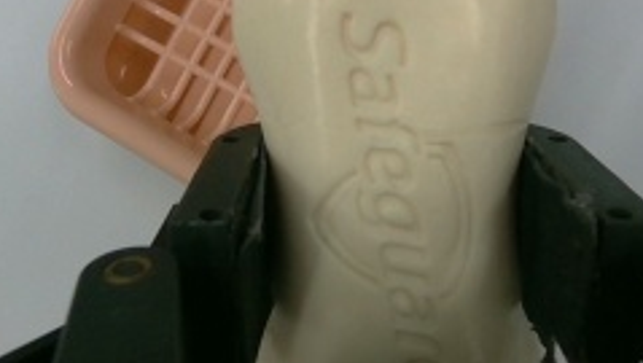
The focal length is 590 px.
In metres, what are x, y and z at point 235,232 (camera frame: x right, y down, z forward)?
(-0.011, 0.006, 0.073)

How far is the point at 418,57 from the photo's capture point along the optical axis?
0.254ft

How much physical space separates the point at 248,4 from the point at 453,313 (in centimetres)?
5.3

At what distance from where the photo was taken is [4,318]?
0.655 ft

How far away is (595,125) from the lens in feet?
0.534

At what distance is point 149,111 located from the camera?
0.164 m

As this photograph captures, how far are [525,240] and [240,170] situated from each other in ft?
0.143

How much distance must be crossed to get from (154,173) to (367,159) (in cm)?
12.4

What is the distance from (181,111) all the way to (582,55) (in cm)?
11.7

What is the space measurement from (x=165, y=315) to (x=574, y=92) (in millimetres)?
141

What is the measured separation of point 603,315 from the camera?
7.1 centimetres

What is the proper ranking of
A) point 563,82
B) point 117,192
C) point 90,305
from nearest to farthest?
point 90,305
point 563,82
point 117,192

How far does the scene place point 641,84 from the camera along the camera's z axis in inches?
6.32

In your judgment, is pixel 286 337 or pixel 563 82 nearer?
pixel 286 337

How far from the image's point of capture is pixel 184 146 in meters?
0.152

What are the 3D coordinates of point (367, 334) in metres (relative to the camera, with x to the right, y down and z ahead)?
(0.006, 0.021, 0.083)

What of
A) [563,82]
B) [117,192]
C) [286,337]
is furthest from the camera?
[117,192]

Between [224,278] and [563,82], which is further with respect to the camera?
[563,82]

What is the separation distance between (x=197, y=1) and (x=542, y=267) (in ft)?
0.413

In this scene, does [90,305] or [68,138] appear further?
[68,138]

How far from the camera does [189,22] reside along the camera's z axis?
0.548 feet

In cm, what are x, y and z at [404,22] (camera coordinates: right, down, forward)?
(1.1, -2.1, 7.7)

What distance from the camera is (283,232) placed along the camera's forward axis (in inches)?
3.48
